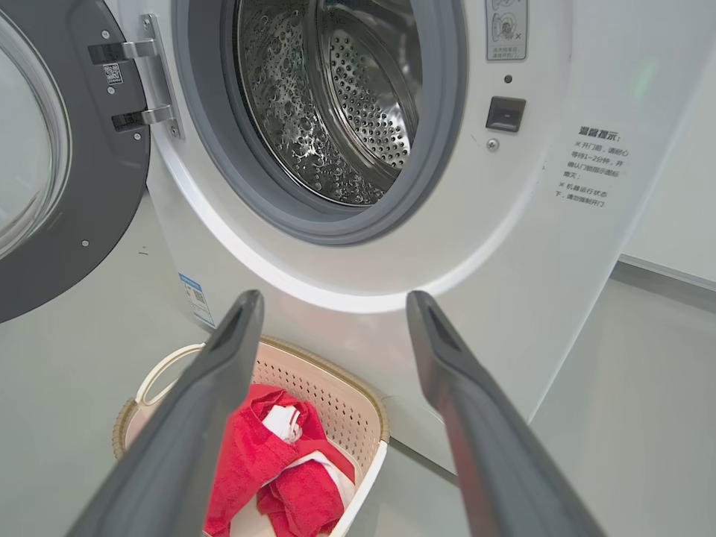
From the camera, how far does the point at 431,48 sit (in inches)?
10.03

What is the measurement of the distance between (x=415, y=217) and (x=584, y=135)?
135mm

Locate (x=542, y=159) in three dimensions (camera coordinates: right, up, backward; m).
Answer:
(0.115, 0.068, -0.244)

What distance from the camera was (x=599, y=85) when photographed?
0.211 metres

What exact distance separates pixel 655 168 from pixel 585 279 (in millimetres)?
78

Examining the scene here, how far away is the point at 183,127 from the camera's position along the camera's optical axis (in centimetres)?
42.7

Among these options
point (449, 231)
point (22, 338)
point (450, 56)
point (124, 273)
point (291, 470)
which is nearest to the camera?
point (450, 56)

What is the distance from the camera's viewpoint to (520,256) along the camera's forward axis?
0.277m

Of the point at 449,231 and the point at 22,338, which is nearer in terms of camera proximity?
the point at 449,231

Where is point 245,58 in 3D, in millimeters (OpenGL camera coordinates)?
(-132, 247, -432)

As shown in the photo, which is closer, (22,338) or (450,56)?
(450,56)

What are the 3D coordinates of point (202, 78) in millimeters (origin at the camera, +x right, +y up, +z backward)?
(-171, 209, -397)

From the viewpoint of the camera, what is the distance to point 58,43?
327 millimetres

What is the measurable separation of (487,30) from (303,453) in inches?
16.63

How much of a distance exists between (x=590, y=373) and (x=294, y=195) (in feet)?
1.884

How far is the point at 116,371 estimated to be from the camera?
23.28 inches

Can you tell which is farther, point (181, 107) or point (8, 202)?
point (181, 107)

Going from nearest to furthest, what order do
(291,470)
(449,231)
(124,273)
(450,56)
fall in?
(450,56) → (449,231) → (291,470) → (124,273)

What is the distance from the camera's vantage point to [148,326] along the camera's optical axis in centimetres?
69.0

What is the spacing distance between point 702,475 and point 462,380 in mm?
669

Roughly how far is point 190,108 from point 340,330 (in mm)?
304

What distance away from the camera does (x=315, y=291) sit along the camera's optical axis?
0.434m

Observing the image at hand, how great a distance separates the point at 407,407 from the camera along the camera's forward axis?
432 mm
